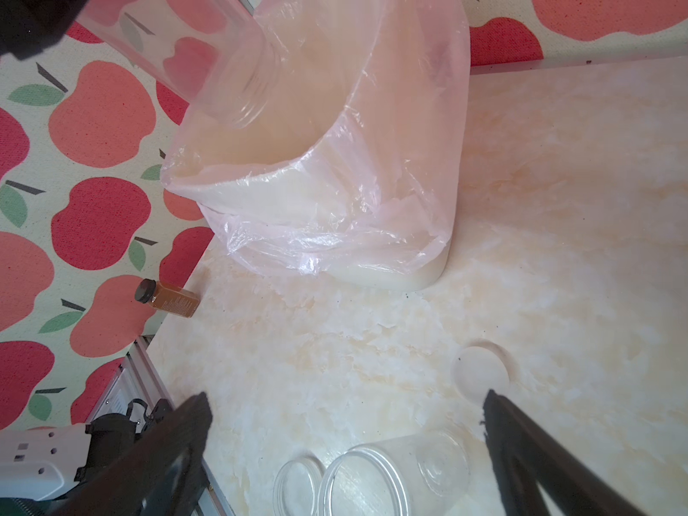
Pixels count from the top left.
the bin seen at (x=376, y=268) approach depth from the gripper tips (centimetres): 14.0
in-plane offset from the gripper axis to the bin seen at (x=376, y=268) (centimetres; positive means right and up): 2.4, -2.9
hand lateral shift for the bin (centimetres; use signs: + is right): 2.4
